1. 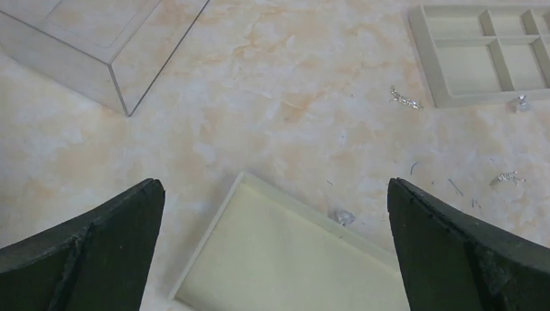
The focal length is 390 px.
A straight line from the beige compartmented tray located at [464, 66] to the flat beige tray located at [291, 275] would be 14 inches long.
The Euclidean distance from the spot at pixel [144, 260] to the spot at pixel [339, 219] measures 12 inches.
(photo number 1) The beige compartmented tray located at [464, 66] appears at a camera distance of 20 inches.
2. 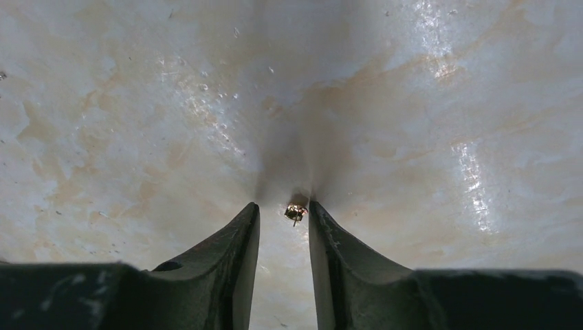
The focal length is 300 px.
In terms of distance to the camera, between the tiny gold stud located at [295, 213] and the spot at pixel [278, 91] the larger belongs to the tiny gold stud located at [295, 213].
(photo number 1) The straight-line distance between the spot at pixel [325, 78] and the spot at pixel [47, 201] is 12 inches.
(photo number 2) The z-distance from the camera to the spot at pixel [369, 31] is 4 inches.
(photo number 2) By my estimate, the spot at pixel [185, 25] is 4 inches from the camera.
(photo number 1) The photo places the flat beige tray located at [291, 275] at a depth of 15 inches.
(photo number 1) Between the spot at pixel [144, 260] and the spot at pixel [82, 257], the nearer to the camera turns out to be the spot at pixel [82, 257].
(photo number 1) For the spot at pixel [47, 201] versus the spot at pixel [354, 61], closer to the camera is the spot at pixel [47, 201].
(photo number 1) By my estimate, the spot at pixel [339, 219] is 16 inches from the camera.
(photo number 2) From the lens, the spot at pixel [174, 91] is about 5 inches away.
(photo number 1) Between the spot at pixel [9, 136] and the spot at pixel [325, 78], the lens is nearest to the spot at pixel [9, 136].
